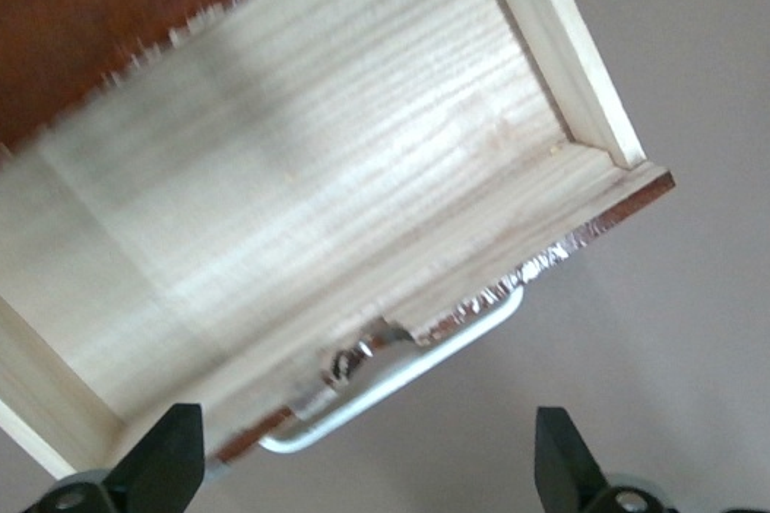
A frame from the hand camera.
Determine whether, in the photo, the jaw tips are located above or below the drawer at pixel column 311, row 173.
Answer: below
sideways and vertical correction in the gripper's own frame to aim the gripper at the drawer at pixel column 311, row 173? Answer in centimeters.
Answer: 3.9 centimeters to the left, then 7.6 centimeters up
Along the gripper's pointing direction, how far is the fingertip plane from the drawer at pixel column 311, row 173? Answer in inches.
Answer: 5.7 inches
